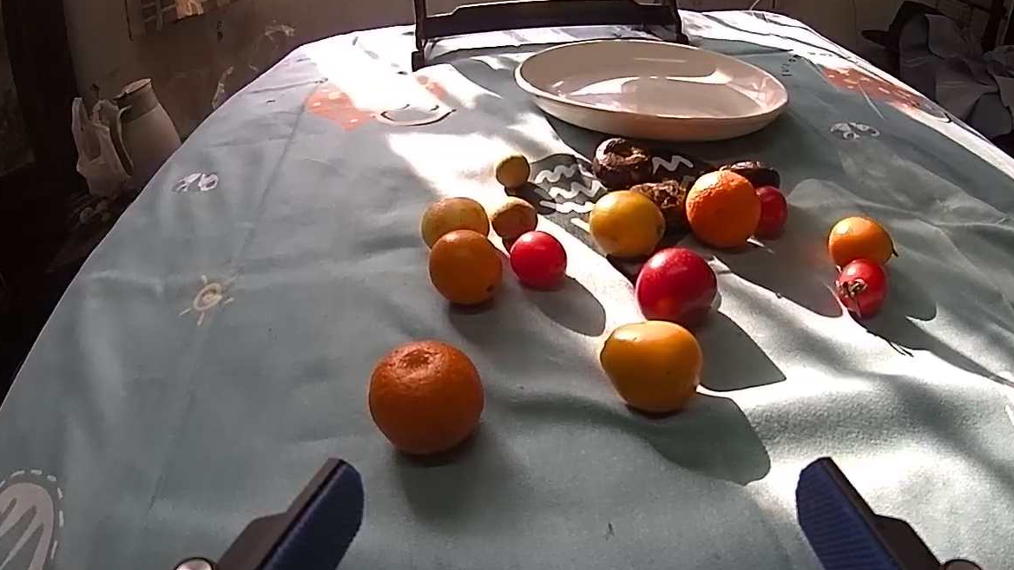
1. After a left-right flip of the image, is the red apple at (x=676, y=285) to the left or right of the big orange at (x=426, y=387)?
left
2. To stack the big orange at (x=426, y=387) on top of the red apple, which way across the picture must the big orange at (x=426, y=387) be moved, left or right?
right
